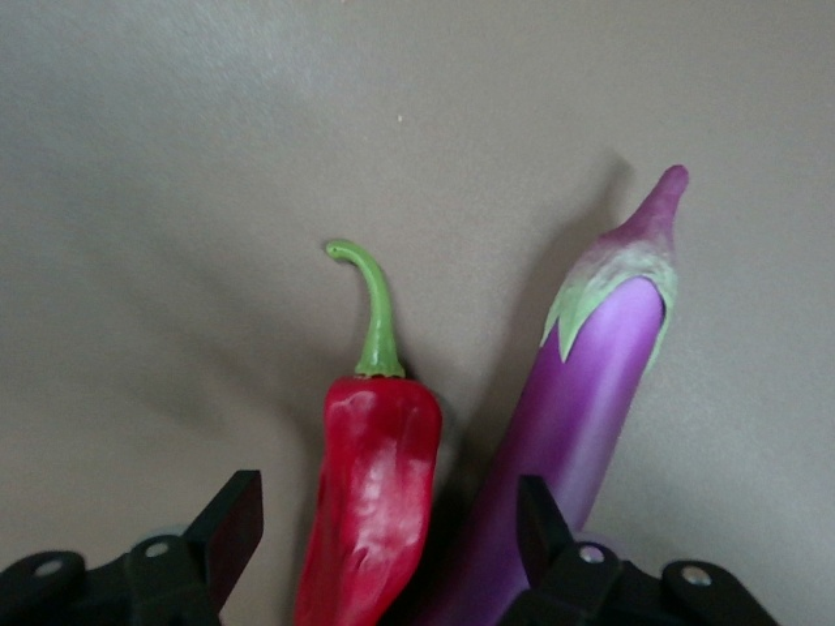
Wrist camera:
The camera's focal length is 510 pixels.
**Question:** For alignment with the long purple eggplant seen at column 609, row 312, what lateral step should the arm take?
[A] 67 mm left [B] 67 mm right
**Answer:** [B] 67 mm right

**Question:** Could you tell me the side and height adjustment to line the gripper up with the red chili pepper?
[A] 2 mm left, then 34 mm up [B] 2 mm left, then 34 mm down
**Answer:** [A] 2 mm left, then 34 mm up

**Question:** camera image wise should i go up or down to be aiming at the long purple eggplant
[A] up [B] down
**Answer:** [A] up

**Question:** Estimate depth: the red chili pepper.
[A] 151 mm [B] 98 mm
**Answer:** [A] 151 mm

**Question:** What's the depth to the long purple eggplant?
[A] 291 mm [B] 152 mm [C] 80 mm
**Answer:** [B] 152 mm

